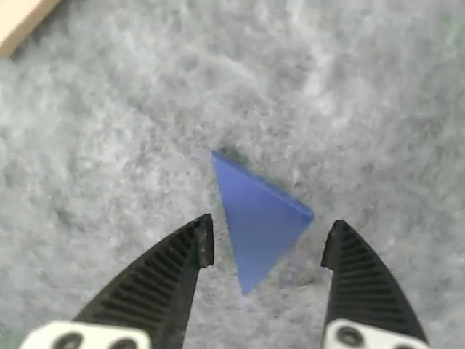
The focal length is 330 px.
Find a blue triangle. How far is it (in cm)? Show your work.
Pixel: (258, 219)
Endpoints: (227, 223), (306, 206)
Size in the image = sqrt((306 - 227)^2 + (223 - 206)^2) = 81 px
Physical size ≈ 3.1 cm
Distance = focal length * physical size / size in the image = 330 * 3.1 / 81 = 12.6 cm
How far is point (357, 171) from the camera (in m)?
0.130
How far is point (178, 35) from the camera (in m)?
0.108
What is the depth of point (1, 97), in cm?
11.4
